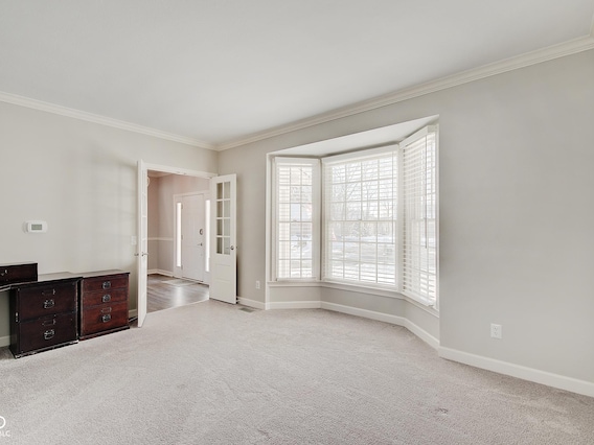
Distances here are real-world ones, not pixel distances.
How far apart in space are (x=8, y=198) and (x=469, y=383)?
4.96 m

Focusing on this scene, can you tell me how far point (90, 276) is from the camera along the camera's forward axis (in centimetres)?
357

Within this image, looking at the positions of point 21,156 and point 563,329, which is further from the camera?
point 21,156

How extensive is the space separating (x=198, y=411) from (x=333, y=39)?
2.92 m

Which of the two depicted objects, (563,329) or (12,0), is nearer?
(12,0)

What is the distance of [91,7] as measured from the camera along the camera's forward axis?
1995 mm

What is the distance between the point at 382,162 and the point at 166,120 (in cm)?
301

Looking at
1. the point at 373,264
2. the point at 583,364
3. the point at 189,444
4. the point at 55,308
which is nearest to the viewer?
the point at 189,444

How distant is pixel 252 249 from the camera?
4.97 metres

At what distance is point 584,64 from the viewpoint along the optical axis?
2.36 m

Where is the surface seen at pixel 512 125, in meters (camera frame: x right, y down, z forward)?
(1.88, -0.84, 2.63)

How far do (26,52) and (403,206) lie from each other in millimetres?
4052

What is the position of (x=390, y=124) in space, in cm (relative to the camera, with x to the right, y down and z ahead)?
(106, -111, 344)

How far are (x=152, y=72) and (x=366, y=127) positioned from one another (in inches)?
93.3

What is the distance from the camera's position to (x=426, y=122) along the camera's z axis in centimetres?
328

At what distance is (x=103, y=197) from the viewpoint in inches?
164

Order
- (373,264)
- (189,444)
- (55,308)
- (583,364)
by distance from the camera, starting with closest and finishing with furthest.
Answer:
1. (189,444)
2. (583,364)
3. (55,308)
4. (373,264)

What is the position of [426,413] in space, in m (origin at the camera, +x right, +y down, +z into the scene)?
(0.90, 1.32, 2.10)

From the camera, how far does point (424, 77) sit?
9.74 ft

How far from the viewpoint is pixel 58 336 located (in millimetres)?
3242

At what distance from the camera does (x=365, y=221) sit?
427 centimetres

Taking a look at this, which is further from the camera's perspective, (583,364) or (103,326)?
(103,326)

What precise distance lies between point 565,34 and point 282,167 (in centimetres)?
342
